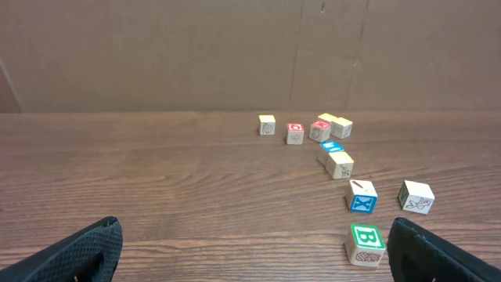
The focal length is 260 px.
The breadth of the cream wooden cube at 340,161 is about 4 cm.
